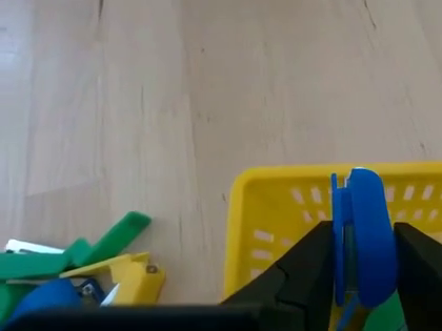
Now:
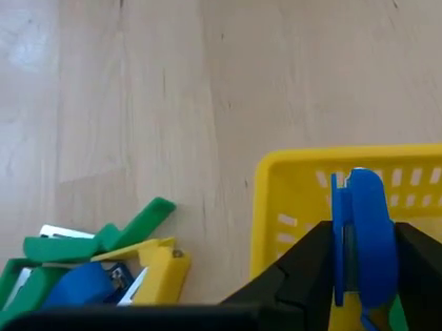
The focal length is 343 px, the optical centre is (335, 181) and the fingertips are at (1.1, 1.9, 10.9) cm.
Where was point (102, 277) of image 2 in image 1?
[71, 294]
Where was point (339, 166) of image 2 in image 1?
[315, 184]
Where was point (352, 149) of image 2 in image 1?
[328, 168]
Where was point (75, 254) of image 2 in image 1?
[42, 270]
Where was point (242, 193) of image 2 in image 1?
[220, 208]
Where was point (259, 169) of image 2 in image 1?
[235, 185]
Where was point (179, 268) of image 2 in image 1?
[153, 284]
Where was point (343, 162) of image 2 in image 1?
[320, 180]
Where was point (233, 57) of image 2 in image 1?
[212, 71]
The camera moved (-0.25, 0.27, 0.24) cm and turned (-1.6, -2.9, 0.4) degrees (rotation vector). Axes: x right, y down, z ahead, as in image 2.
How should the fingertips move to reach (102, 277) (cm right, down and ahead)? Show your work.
Same point in image 1: (71, 294)
Lens distortion: small
Corrected for the turn = (71, 294) rotated by (1.6, 2.9, -0.4) degrees = (100, 281)
Parallax in y = 281 - 277 = 4 px, too small to triangulate
Estimated depth ≈ 15.4 cm
Right of the camera ≈ -10.6 cm
Down from the camera ≈ 4.4 cm
From the fingertips = (right, down, depth) - fingertips = (-10.6, 4.4, 15.4) - (1.1, 1.9, 10.9) = (-11.7, 2.5, 4.5) cm
Between the fingers? no
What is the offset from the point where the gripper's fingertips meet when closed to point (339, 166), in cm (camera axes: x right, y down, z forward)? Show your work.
Same point in image 1: (315, 184)
Lens distortion: small
Corrected for the turn = (315, 184) rotated by (1.6, 2.9, -0.4) degrees = (332, 175)
Parallax in y = 175 - 166 = 9 px, too small to triangulate
Estimated depth ≈ 12.2 cm
Right of the camera = (x - centre x) × depth / focal length = (339 - 335) × 12.2 / 343 = 0.1 cm
Down from the camera = (y - centre y) × depth / focal length = (166 - 181) × 12.2 / 343 = -0.5 cm
From the fingertips = (right, down, depth) - fingertips = (0.1, -0.5, 12.2) - (1.1, 1.9, 10.9) = (-1.0, -2.4, 1.3) cm
Between the fingers? no
